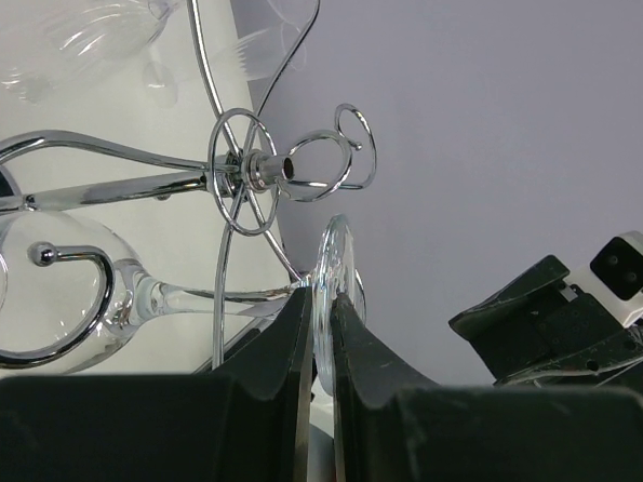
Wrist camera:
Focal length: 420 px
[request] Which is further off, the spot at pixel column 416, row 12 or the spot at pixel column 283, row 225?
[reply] It would be the spot at pixel column 283, row 225.
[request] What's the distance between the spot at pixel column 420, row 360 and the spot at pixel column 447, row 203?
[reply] Looks like 334 mm.
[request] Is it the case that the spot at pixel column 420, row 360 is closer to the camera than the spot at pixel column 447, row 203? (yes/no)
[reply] no
